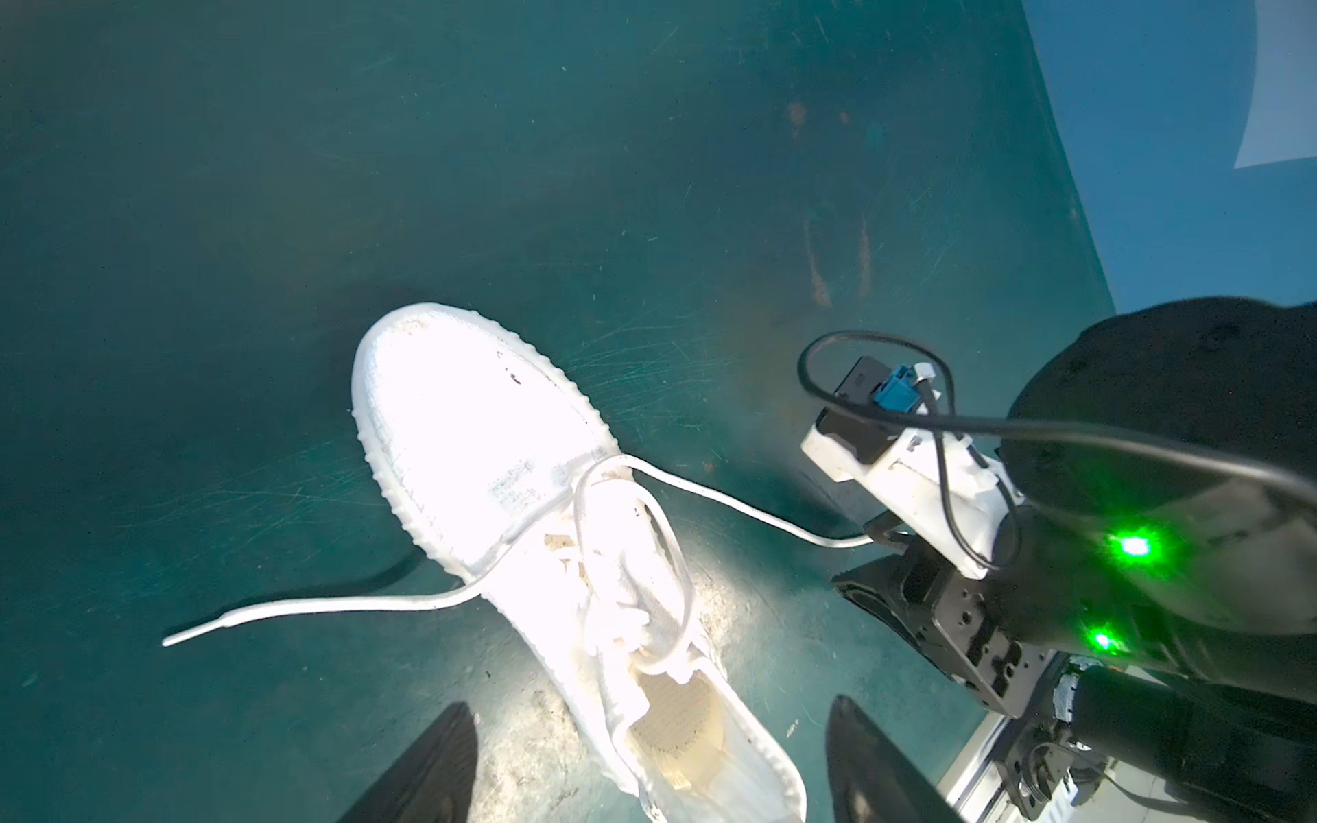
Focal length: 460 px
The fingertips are 14.2 centimetres off the tabletop.
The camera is 22.9 centimetres above the tabletop.
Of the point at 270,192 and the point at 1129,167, the point at 1129,167 is higher.
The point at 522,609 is 4.4 centimetres above the tabletop.
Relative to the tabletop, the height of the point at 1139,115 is 3.8 centimetres.
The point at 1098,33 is 2.9 centimetres above the tabletop.
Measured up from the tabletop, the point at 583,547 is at 4.5 centimetres.
